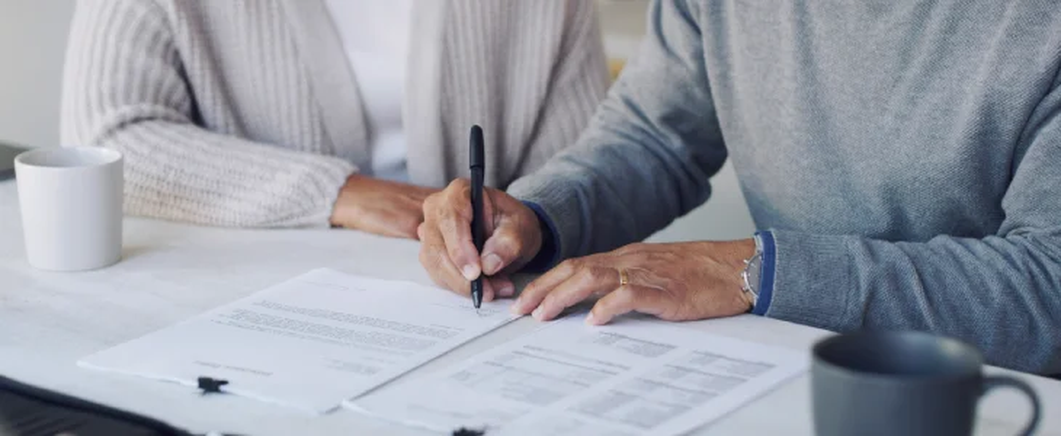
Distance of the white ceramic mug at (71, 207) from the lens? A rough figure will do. 1.6 m
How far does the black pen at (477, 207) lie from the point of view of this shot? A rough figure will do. 1.6 m
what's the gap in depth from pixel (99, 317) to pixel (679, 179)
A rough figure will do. 0.4 m
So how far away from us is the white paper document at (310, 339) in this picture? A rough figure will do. 1.4 m
